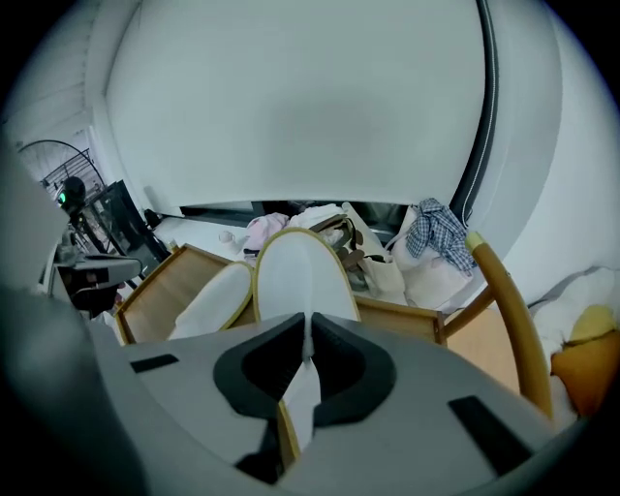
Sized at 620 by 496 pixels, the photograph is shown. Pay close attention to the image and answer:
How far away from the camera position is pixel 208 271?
0.979ft

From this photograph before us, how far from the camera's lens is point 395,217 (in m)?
0.706

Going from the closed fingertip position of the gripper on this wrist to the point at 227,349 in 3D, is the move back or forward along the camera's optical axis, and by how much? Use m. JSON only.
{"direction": "back", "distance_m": 0.051}

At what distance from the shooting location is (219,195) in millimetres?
698

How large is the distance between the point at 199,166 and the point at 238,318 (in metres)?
0.793

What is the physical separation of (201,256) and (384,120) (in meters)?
0.651

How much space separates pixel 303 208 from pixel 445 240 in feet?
2.434

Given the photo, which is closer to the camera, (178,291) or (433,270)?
(178,291)

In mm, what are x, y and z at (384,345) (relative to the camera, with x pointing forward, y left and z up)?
(61, -37, -50)

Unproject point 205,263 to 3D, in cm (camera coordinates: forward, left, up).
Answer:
(31.9, 26.1, -4.2)

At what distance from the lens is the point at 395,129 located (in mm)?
340

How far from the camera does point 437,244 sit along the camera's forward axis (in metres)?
0.335

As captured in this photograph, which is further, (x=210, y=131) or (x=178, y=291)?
(x=210, y=131)

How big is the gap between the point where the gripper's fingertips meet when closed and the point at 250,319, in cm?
16.3

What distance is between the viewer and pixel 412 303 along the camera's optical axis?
43.3 cm

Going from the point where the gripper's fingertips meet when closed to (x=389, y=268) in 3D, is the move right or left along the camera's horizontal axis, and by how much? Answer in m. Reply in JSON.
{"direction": "right", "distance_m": 0.196}

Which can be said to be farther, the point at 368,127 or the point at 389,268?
the point at 368,127

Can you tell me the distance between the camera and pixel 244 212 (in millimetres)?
1002

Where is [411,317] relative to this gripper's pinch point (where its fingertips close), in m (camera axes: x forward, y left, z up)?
(0.085, -0.166, -0.059)

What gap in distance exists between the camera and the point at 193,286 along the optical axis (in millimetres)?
271

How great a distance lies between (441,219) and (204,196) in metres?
1.098

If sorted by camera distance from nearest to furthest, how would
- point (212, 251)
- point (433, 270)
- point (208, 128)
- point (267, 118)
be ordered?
point (433, 270)
point (267, 118)
point (208, 128)
point (212, 251)

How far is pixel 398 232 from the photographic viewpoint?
68.9cm

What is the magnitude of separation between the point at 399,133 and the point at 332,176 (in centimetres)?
27.1

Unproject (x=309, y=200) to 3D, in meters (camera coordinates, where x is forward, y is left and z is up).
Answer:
(0.610, 0.005, 0.198)

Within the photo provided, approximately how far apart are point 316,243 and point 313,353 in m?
0.102

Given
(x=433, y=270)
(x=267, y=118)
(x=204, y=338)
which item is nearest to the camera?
(x=204, y=338)
